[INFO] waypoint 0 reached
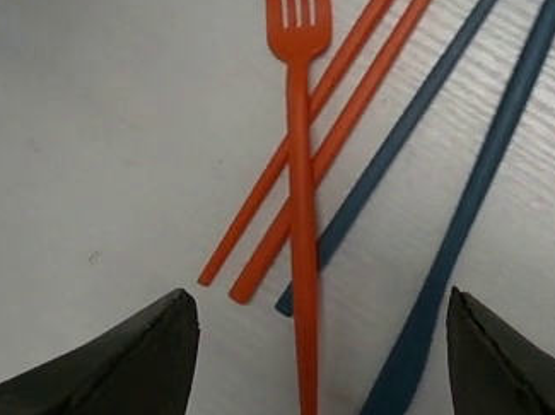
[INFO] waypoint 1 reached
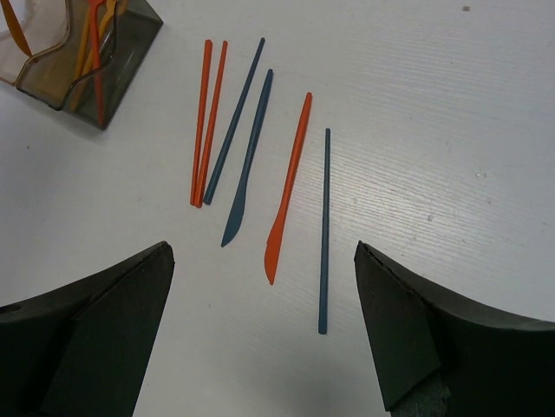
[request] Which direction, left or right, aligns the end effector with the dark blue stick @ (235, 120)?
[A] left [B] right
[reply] A
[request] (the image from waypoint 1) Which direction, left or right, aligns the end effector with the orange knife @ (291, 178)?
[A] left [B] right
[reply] B
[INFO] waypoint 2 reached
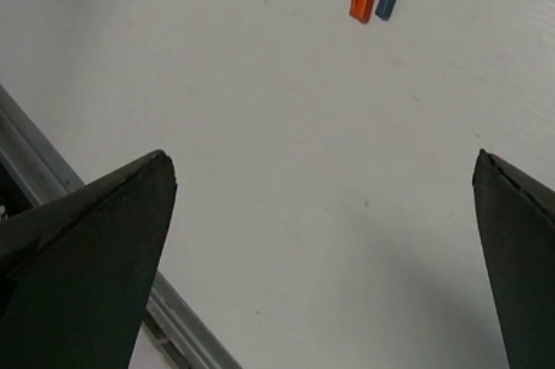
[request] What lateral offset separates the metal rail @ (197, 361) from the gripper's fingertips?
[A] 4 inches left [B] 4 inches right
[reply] A
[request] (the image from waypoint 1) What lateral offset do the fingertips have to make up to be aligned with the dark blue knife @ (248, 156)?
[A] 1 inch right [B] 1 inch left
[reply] B
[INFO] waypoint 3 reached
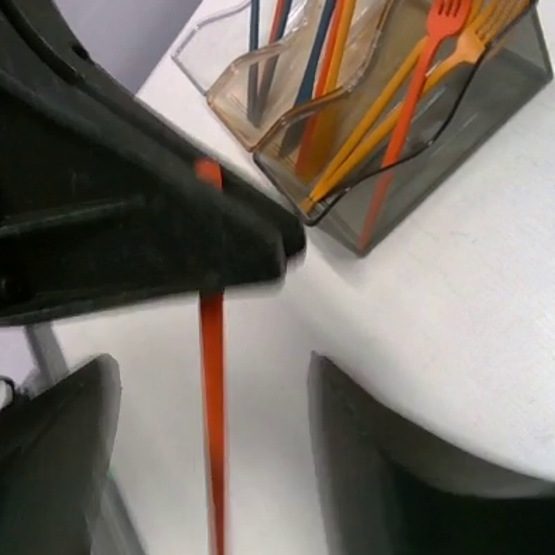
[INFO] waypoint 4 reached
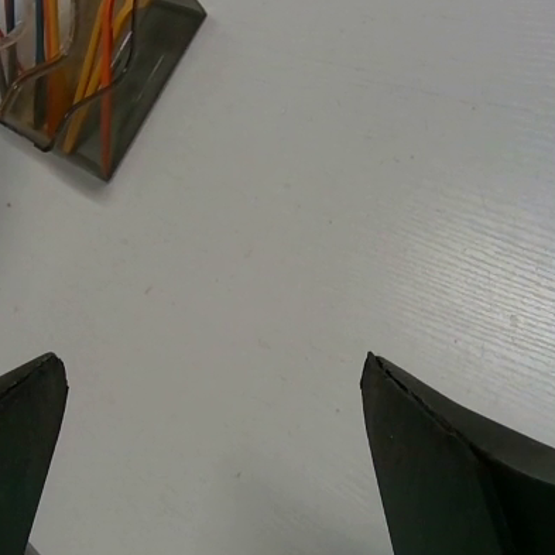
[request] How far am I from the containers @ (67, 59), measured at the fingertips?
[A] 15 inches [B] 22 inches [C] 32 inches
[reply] A
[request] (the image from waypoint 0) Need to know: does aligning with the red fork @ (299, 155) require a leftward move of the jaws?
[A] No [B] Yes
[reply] B
